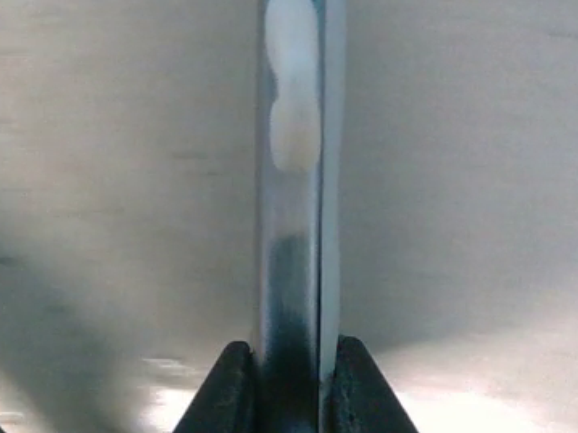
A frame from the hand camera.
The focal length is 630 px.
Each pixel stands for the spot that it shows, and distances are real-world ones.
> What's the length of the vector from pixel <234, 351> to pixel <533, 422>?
Around 5.5 cm.
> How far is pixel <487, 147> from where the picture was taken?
Around 9.8 cm.
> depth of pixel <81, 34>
Around 9.2 cm.
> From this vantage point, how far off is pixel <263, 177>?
Around 8.6 cm.
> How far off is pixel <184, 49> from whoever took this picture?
Around 9.3 cm.
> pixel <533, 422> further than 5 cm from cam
Yep.
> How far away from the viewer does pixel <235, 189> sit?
Around 9.8 cm.
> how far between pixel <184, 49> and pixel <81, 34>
Around 1.5 cm.
